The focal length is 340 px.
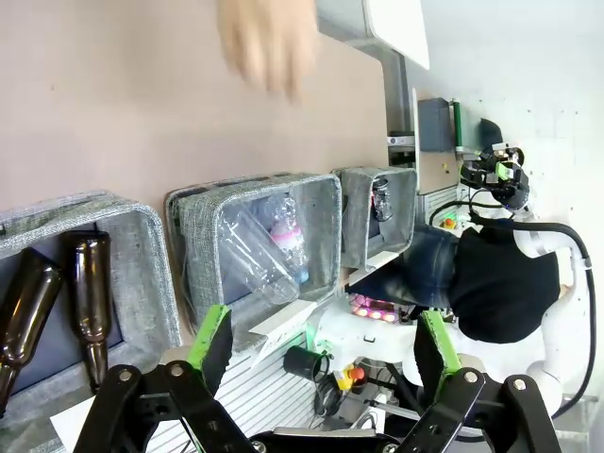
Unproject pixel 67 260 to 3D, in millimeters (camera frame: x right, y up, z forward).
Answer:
(-256, -31, 312)

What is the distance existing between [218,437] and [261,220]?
52.5 centimetres

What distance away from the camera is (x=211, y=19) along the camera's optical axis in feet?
1.488

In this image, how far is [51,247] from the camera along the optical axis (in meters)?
0.308

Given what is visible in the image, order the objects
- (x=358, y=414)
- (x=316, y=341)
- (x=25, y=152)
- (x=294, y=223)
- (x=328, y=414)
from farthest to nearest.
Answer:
(x=358, y=414)
(x=328, y=414)
(x=316, y=341)
(x=294, y=223)
(x=25, y=152)

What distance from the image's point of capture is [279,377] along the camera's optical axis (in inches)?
34.43

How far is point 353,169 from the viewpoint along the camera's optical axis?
763mm

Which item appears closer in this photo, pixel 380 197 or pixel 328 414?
pixel 380 197

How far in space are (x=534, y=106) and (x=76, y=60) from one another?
154.26 inches

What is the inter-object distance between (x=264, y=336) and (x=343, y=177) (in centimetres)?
38.9

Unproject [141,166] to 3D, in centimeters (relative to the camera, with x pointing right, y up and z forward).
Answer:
(-20.7, 8.3, 40.2)

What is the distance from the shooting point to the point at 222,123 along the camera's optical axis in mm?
500

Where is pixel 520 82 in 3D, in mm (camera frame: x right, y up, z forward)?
(2327, 1584, 2872)

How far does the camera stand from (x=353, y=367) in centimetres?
109.5

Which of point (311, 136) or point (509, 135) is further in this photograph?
point (509, 135)

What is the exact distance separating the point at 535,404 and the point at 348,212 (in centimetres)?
66.5

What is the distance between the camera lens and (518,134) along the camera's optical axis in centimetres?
308.8

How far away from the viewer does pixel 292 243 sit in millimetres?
651

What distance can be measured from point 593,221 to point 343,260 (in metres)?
3.679

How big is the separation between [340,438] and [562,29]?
399.4cm

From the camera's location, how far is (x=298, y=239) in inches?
25.70

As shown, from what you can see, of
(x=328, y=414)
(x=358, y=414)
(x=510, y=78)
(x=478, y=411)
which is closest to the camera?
(x=478, y=411)

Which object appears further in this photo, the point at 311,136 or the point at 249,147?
the point at 311,136
